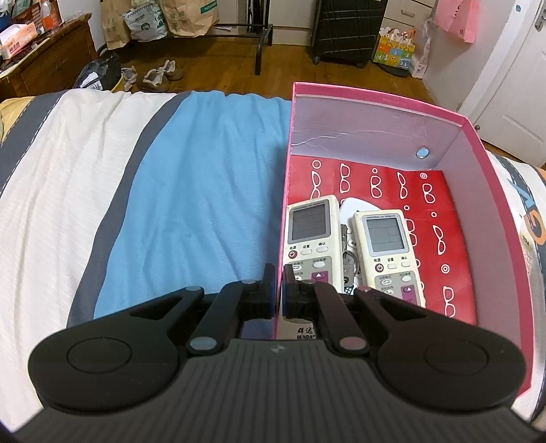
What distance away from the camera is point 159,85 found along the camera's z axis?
1017 mm

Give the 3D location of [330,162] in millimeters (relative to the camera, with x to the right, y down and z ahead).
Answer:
(62, -56, 281)

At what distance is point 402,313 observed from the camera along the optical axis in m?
0.074

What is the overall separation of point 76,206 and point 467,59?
1.578 meters

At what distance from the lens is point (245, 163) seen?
0.995 feet

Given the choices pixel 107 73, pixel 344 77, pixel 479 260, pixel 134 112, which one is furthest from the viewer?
pixel 344 77

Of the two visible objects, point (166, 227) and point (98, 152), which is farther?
point (98, 152)

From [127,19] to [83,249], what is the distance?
1.329 m

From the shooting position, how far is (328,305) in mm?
80

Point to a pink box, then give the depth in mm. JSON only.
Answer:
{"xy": [491, 191], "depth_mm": 184}

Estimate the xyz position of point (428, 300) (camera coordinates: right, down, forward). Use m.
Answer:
(0.148, 0.085, 0.204)

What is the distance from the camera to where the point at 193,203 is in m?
0.271

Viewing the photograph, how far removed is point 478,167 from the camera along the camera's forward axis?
0.204m

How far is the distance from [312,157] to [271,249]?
0.370 feet

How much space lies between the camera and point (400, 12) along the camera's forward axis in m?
1.056

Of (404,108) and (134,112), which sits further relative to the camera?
(134,112)

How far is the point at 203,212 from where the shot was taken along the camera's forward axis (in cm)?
26.6

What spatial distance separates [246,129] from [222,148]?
1.86 inches
